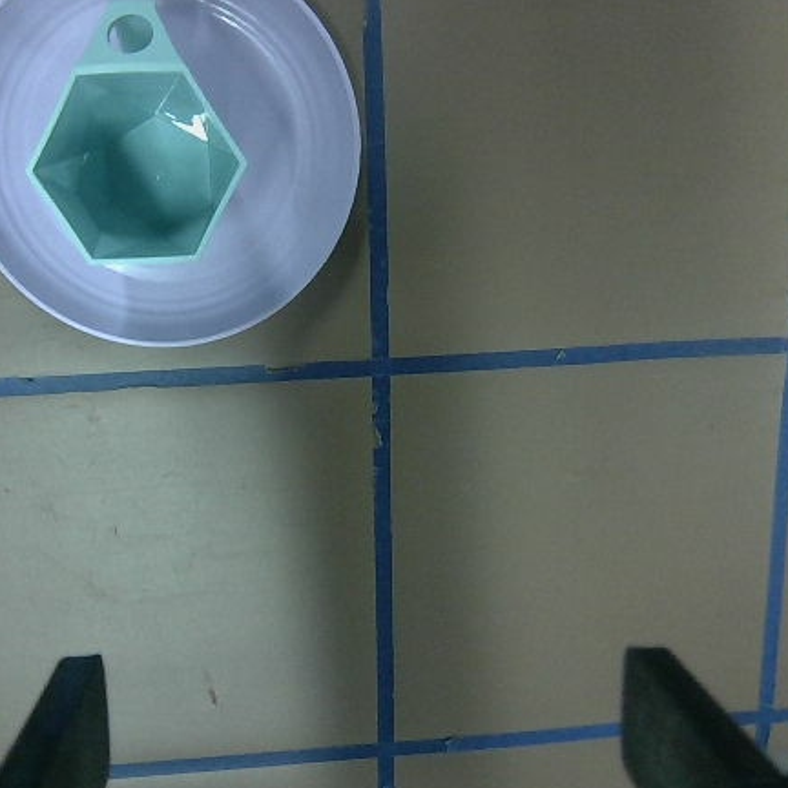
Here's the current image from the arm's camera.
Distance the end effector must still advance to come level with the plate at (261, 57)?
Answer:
0.292 metres
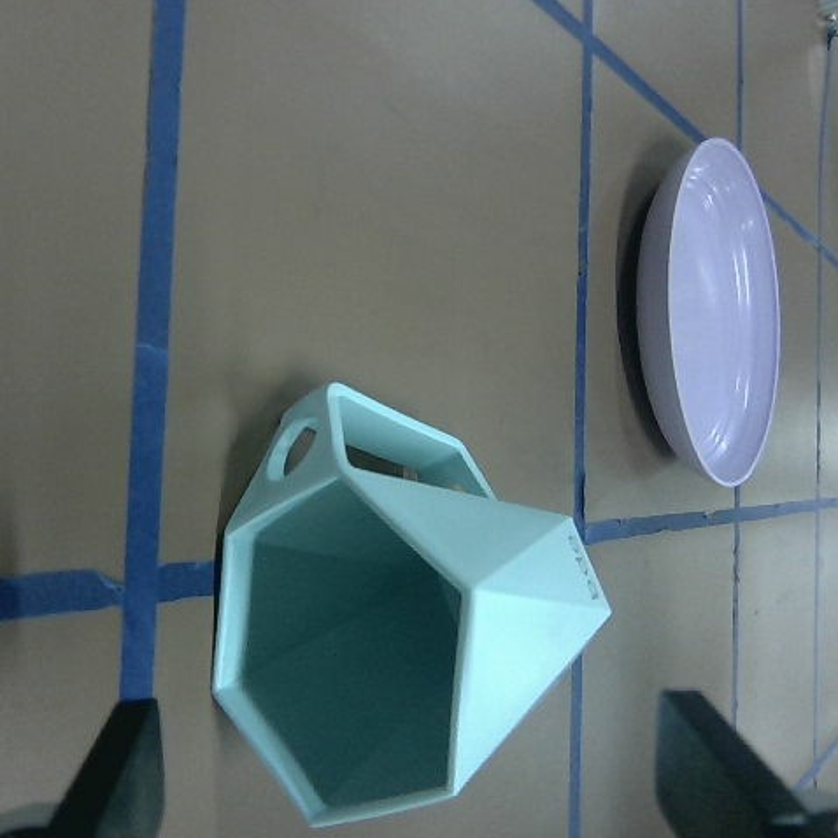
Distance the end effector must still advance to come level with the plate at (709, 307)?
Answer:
0.357 metres
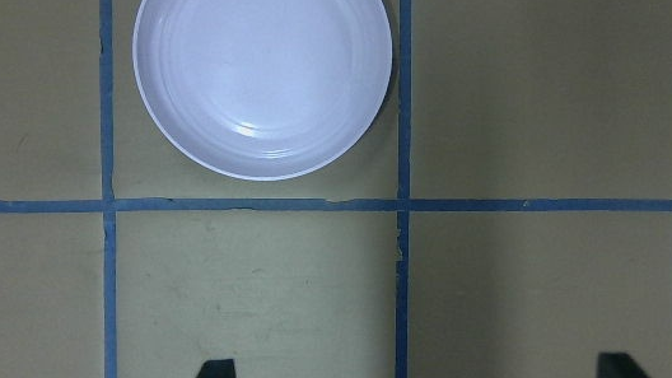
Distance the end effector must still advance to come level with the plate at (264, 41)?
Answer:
0.332 metres
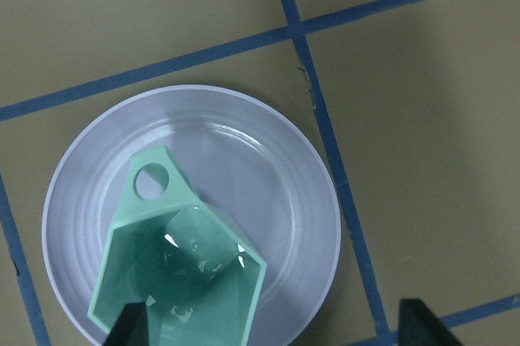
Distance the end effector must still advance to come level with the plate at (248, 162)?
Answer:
0.139 metres
